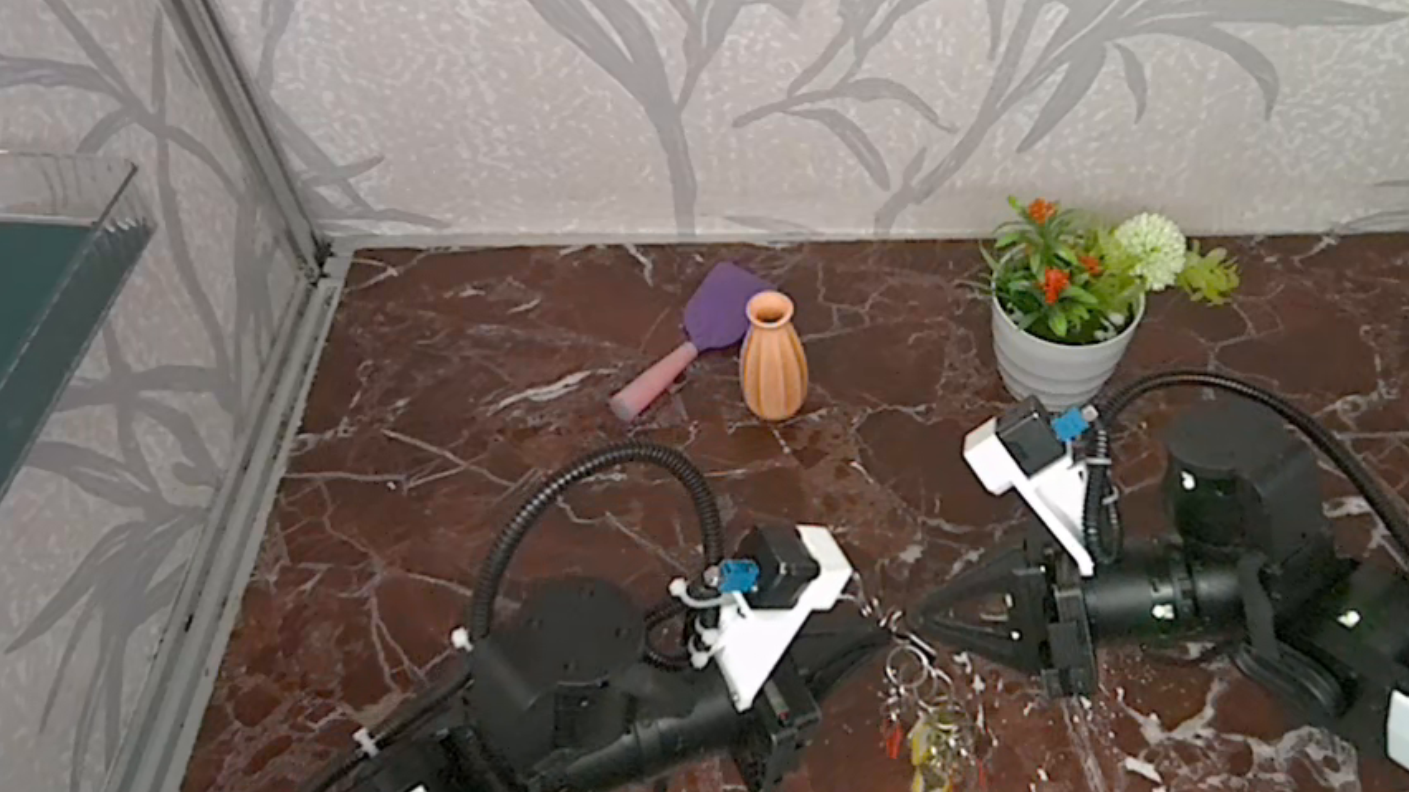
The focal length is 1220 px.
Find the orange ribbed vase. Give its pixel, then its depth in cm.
(774, 372), 103.4 cm
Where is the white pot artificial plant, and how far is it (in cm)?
(1065, 296), 98.9 cm
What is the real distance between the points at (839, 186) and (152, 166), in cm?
60.9
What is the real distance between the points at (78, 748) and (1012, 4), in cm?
95.3
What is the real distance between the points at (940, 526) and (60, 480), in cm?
67.1
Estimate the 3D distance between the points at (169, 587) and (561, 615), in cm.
67.6
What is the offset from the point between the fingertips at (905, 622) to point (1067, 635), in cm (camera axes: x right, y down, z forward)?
7.9, -0.6, -5.9
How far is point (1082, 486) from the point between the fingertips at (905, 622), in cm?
12.7
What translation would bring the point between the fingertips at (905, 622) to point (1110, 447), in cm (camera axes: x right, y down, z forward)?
10.5, -10.1, -4.1
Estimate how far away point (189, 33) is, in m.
1.033
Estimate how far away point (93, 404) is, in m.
0.935
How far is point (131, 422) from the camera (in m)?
0.989
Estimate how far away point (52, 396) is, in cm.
70.2
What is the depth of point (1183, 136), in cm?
118.6
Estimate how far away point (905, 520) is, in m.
1.024
